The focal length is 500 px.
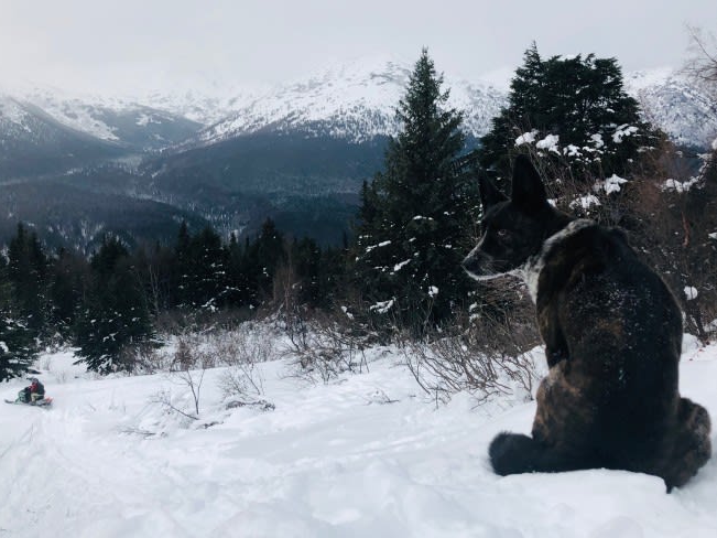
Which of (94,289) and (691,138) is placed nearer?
(691,138)

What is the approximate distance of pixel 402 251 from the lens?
20.9 m

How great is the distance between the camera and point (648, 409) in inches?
99.8

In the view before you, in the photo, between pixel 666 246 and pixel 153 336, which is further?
pixel 153 336

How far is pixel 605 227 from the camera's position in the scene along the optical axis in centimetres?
317

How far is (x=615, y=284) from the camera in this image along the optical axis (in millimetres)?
2746

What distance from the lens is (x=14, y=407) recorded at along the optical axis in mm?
17371

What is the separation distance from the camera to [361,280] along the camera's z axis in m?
22.1

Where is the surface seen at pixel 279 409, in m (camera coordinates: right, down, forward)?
(-1.20, 2.14, 7.75)

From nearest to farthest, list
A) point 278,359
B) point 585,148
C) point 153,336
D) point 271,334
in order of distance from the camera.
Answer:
point 585,148
point 278,359
point 271,334
point 153,336

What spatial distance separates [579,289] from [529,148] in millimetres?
10410

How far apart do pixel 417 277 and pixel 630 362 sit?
18.0 meters

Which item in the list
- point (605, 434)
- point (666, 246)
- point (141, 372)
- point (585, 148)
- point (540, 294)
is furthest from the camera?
point (141, 372)

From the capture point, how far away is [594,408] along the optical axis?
2.61 metres

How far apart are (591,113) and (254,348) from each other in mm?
18715

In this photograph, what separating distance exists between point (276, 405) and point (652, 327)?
647cm

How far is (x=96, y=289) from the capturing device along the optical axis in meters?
48.1

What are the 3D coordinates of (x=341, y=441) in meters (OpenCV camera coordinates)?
(-0.17, 1.79, 5.26)

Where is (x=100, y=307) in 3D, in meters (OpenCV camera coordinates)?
(-20.57, 3.04, 41.30)

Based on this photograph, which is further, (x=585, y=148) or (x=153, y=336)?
(x=153, y=336)

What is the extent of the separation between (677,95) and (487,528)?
2105cm

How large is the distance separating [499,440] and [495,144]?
2102cm

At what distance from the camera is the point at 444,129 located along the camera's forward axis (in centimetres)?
2184
